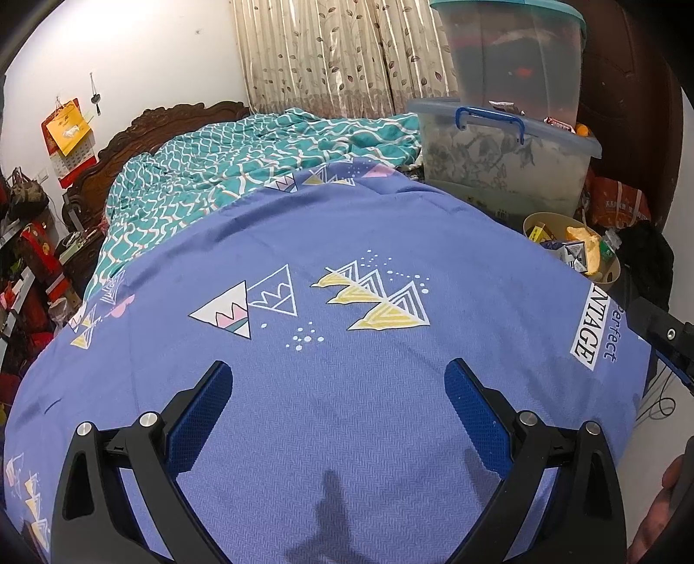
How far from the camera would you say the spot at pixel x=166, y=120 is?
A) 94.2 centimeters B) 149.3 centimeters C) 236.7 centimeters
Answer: B)
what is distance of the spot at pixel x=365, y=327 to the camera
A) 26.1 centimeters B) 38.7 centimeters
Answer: A)
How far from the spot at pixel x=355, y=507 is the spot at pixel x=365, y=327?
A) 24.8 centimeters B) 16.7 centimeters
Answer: B)
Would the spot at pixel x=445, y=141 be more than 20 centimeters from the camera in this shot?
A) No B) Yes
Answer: B)
